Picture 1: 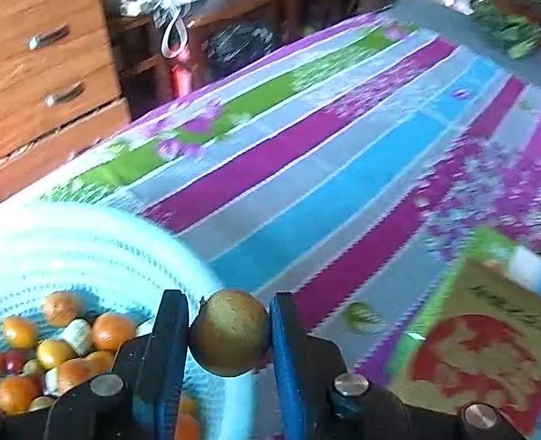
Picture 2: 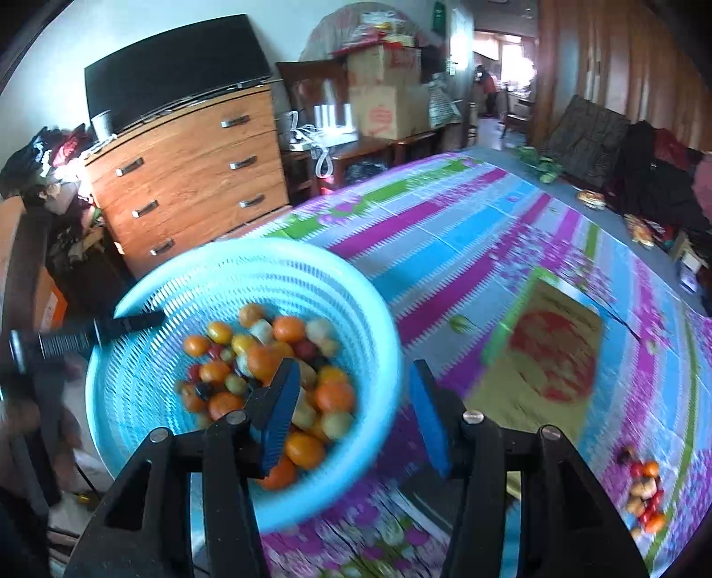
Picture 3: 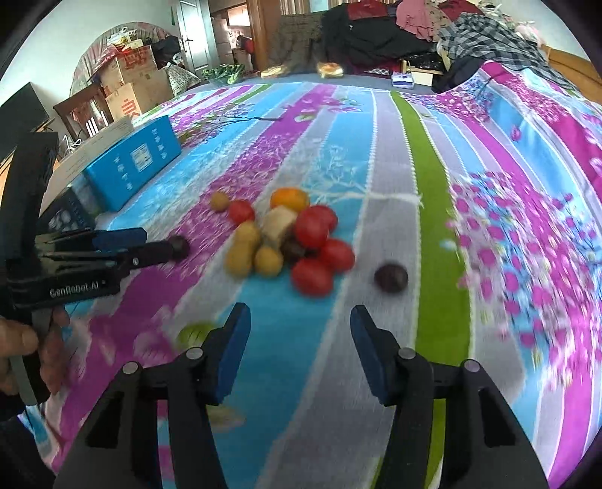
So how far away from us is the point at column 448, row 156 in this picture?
28.2 cm
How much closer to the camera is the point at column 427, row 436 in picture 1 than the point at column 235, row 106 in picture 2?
69.6 cm
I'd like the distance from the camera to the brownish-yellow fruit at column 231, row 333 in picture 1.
11.1 cm
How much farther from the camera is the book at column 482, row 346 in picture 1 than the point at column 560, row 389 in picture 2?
9.9 cm
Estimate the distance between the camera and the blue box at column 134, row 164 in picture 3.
26.6 cm
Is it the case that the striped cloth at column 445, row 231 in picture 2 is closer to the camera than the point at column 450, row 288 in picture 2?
nope
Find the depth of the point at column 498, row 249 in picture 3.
16.8 cm
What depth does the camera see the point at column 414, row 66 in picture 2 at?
119.9 cm
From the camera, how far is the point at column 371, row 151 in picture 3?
29.7 cm
